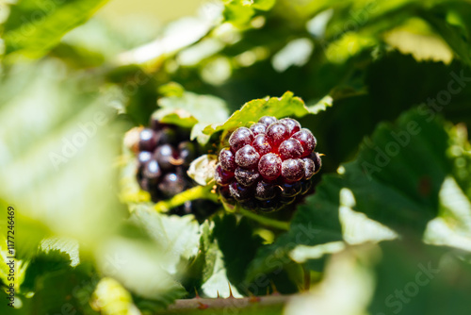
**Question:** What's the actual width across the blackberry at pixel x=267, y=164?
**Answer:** 0.8 inches.

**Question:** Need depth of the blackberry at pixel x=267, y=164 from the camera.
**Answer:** 5.3 inches.

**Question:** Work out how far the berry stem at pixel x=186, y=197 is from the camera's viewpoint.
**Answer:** 6.0 inches.

